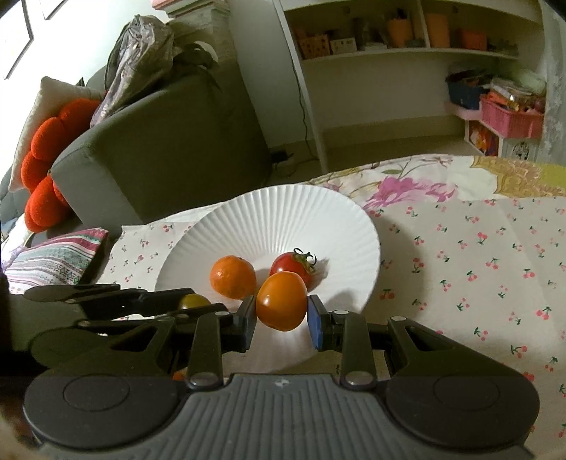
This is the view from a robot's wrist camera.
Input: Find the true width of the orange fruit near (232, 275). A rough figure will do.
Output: 42 mm.
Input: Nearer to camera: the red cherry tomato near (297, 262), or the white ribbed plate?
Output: The red cherry tomato.
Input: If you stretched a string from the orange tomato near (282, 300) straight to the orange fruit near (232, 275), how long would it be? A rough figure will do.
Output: 97 mm.
